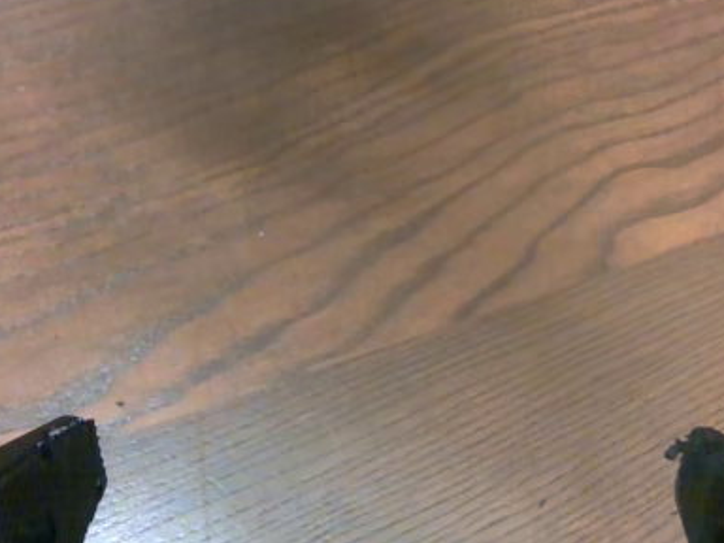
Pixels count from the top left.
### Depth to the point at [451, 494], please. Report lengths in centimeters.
about 26.3 cm

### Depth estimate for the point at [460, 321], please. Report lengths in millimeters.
about 267 mm

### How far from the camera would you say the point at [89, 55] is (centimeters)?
about 24.8 cm

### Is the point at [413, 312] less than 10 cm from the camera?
no

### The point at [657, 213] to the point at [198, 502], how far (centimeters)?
about 24.0 cm

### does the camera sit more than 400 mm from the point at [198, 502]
no

